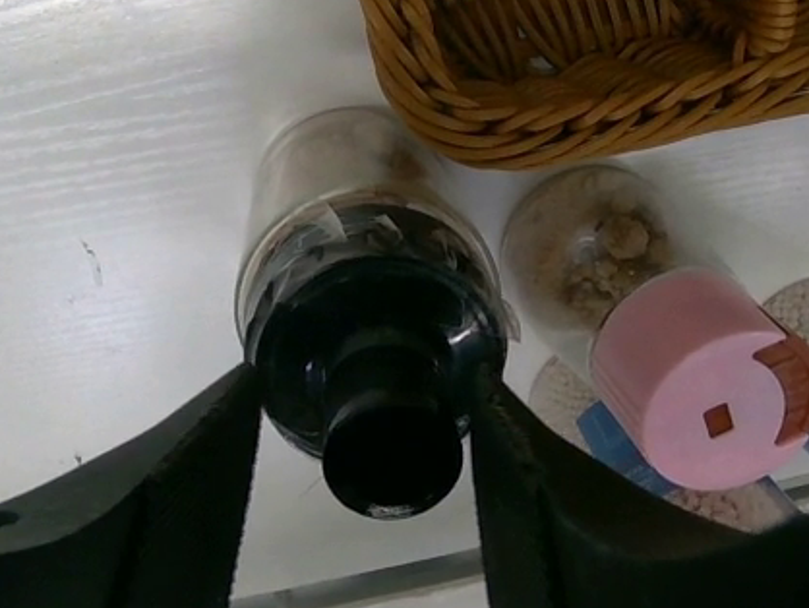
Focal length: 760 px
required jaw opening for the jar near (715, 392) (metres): 0.046
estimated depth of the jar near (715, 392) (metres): 0.177
